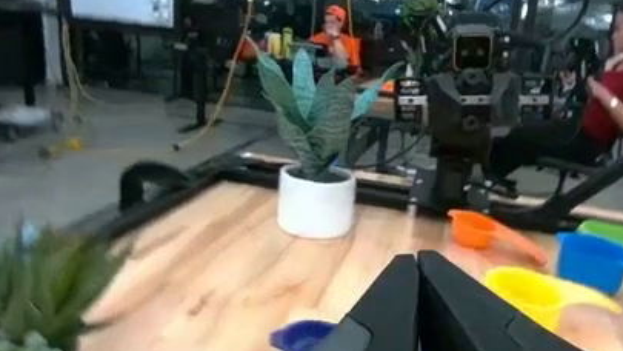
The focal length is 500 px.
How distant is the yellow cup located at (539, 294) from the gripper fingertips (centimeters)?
roughly 40.1cm
